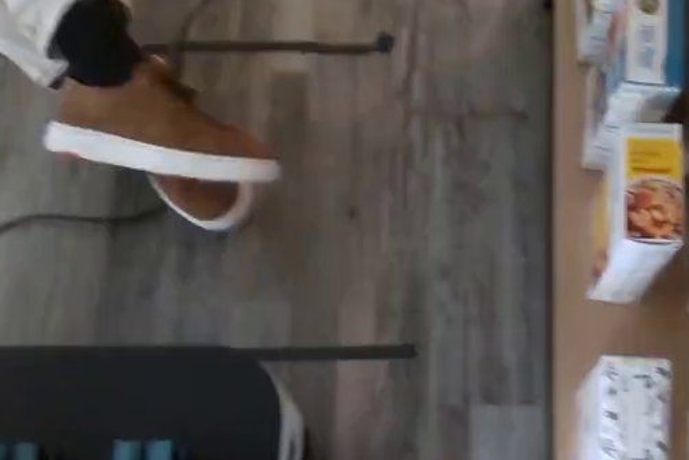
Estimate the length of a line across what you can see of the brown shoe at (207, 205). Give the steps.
Physical size ≈ 11.1 cm
Endpoints: (165, 201), (249, 210)
Size in the image = √((249 − 165)² + (210 − 201)²) = 84 px
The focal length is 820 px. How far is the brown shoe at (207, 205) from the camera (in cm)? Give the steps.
Depth = focal length × physical size / size in the image = 820 × 11.1 / 84 = 108.4 cm
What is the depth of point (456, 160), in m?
1.16
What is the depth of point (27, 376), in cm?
72.6
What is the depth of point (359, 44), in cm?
122.6
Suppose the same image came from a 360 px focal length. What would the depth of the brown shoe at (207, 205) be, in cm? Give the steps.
Depth = focal length × physical size / size in the image = 360 × 11.1 / 84 = 47.6 cm
